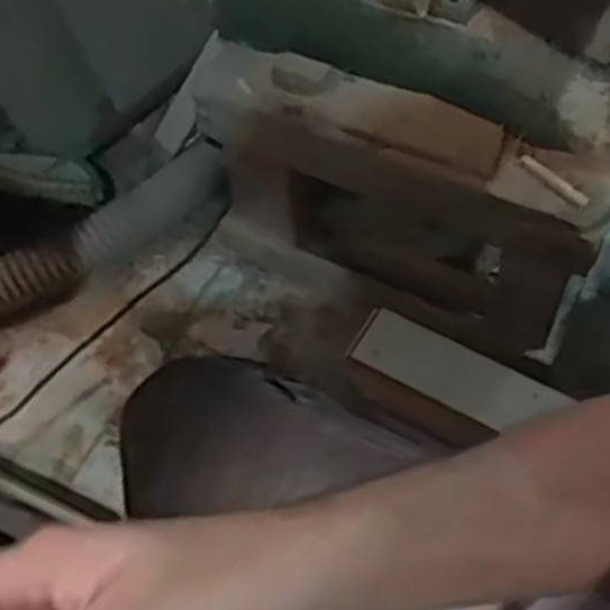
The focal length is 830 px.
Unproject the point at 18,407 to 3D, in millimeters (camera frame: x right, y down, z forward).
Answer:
(-337, 118, 1037)

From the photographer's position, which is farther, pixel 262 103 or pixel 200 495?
pixel 262 103

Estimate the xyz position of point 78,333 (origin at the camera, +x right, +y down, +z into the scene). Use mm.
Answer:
(-287, 34, 1101)

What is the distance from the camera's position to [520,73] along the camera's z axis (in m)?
0.743

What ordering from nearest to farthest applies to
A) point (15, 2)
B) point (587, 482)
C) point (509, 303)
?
point (587, 482) → point (509, 303) → point (15, 2)

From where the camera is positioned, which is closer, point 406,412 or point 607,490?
point 607,490

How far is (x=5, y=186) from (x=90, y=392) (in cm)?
29.0

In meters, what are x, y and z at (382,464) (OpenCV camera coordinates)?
(0.052, 0.104, 0.564)

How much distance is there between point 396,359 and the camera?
837mm

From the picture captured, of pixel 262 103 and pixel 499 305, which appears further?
pixel 499 305

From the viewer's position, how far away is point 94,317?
110.5 cm

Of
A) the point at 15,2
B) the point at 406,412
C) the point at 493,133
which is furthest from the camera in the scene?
the point at 15,2

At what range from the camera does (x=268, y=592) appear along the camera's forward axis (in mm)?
276

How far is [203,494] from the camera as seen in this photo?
2.017 feet

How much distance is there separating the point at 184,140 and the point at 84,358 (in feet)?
1.022

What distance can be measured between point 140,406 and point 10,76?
24.65 inches

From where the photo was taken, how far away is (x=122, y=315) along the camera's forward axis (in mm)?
1081

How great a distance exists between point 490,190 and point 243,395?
0.982ft

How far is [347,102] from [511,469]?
21.52 inches

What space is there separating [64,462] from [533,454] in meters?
0.773

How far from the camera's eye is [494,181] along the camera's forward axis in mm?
762

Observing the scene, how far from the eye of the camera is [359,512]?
0.296 m

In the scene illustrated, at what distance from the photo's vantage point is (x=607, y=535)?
1.184 ft
